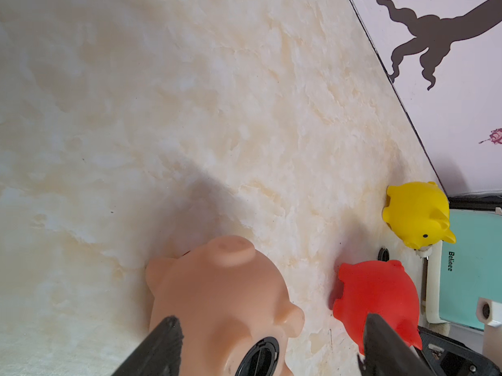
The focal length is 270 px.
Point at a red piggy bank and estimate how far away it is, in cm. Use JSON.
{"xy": [378, 290], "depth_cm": 35.4}
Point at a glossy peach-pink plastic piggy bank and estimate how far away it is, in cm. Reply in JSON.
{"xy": [221, 288], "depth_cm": 17.3}
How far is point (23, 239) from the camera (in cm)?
17.4
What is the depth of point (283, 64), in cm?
34.6
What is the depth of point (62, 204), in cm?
18.9
